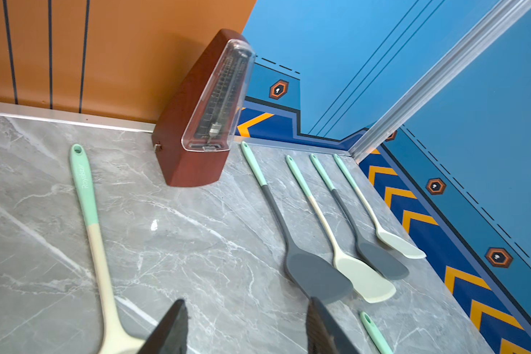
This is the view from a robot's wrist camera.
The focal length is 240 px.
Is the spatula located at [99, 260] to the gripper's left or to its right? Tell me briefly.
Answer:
Going by the photo, left.
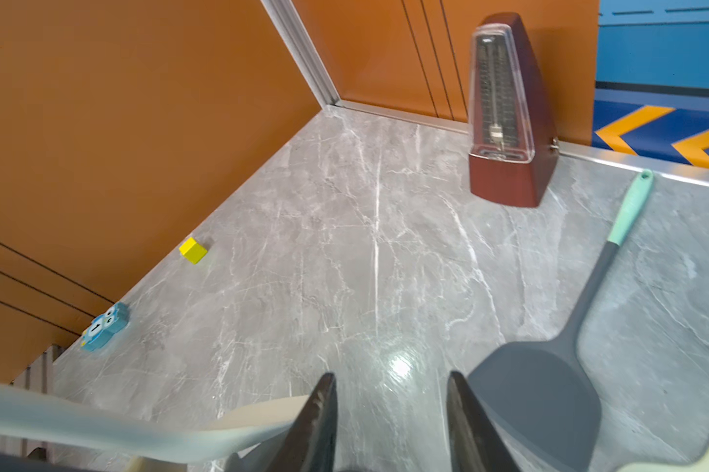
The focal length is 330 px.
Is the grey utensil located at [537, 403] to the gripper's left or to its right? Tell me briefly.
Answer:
Going by the photo, right.
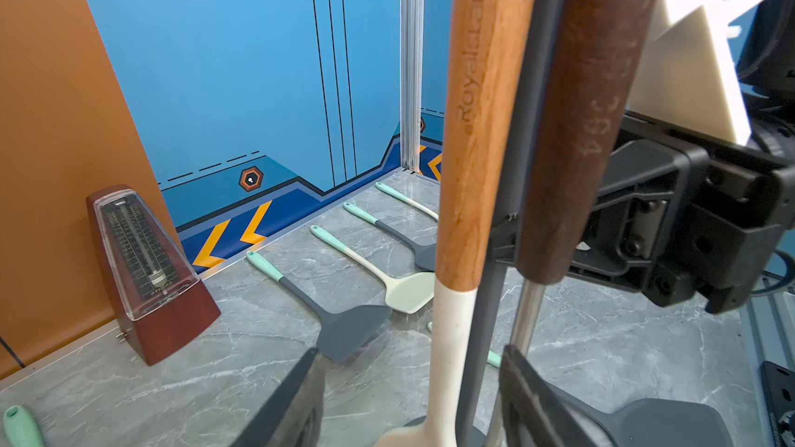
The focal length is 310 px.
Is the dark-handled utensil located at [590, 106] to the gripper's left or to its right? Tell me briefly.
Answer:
Going by the photo, right.
